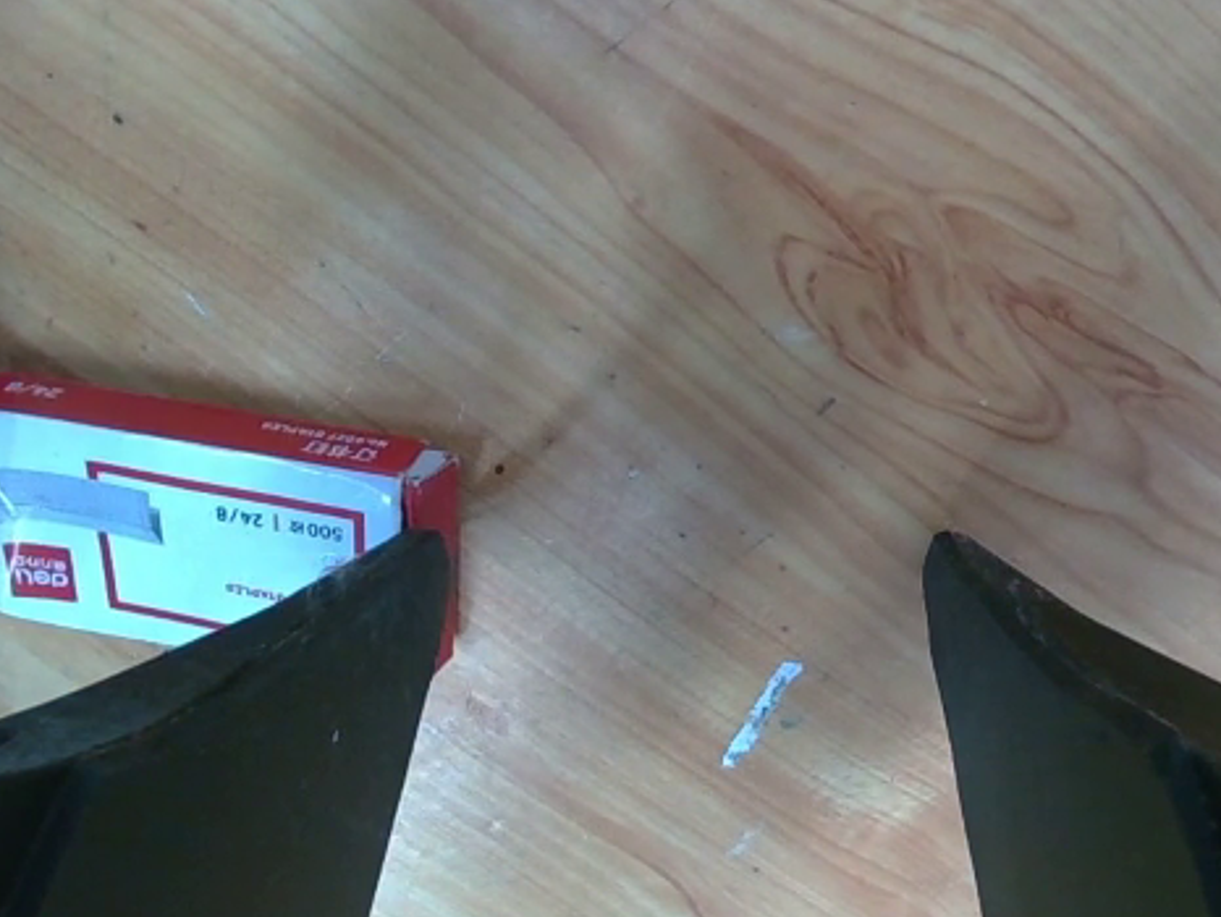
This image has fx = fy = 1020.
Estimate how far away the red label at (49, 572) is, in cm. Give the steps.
Real size ≈ 1.1 cm
Edges: (9, 568), (74, 575)
Apparent size = √((74 − 9)² + (575 − 568)²) = 65 px
Depth = focal length × real size / apparent size = 1020 × 1.1 / 65 = 17.3 cm
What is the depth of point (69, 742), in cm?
7.4
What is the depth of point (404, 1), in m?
0.127
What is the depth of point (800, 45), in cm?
12.3
